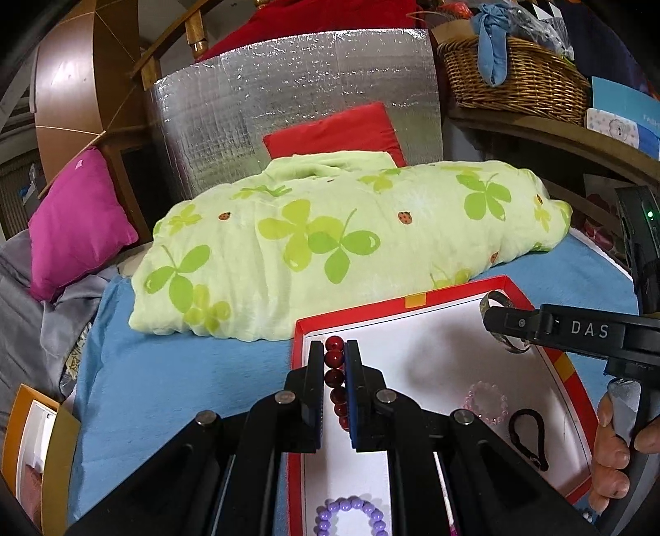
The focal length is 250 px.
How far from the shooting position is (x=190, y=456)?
0.151 feet

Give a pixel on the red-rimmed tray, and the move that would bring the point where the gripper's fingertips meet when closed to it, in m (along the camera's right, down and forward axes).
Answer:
(454, 294), offset (0.146, -0.021, 0.141)

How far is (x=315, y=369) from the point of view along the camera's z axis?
9.5 cm

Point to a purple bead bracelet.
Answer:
[350,518]

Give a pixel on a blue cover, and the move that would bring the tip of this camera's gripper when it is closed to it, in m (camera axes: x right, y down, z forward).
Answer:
(185, 371), offset (-0.195, 0.084, 0.155)

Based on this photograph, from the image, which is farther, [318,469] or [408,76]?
[408,76]

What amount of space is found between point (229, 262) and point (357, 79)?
0.76 metres

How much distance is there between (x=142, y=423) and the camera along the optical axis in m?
0.22

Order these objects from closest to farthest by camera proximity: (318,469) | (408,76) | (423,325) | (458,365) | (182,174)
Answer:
(318,469), (458,365), (423,325), (408,76), (182,174)

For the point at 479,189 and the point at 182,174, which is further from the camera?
the point at 182,174

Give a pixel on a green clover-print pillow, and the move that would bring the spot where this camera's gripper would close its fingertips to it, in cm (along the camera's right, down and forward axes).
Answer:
(350, 243), offset (2.5, -8.3, 17.6)

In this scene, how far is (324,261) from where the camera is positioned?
0.31 meters

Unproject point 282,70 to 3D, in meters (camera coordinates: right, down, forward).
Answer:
(-0.150, -0.678, 0.585)

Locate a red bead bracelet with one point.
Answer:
(335,372)

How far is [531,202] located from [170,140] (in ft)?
3.35

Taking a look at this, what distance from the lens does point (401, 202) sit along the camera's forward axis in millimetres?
314

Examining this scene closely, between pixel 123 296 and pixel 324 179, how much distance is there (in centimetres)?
46.5

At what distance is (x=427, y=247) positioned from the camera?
0.30 m

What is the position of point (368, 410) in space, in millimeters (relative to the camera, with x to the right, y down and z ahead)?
(12, 40, 72)

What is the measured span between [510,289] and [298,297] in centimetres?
26.6

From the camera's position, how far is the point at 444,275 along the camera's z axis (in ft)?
0.99

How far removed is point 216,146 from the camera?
2.349 feet
